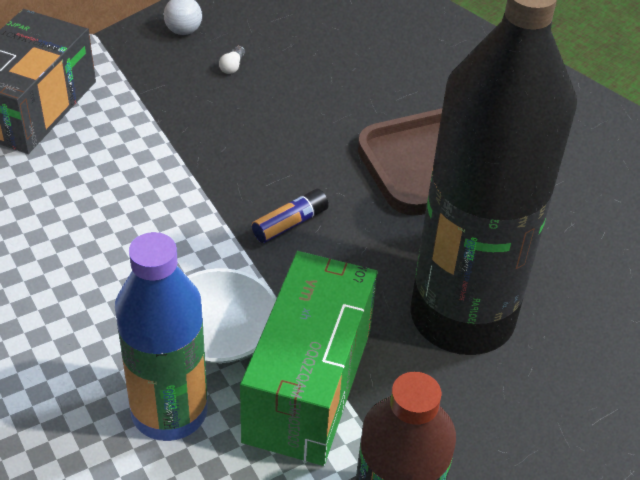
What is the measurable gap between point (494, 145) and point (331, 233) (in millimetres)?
273

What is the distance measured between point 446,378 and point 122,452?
0.255m

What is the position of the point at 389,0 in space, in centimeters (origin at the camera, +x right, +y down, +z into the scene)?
(7.7, -26.6, 119.7)

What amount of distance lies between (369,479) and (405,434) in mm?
53

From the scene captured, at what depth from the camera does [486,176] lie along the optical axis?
2.373 ft

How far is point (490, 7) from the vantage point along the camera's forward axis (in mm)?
2764

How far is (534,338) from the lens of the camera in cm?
87.7

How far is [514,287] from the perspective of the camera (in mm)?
814

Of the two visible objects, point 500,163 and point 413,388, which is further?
point 500,163

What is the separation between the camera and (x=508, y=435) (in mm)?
812

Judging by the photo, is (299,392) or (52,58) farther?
(52,58)

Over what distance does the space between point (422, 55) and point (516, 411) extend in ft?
1.468

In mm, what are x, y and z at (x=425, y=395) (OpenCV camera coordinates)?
(64, 94, 653)

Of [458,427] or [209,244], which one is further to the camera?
[209,244]

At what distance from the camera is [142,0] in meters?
1.557

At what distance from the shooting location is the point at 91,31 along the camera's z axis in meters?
1.517

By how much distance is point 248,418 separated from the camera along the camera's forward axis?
0.767 meters
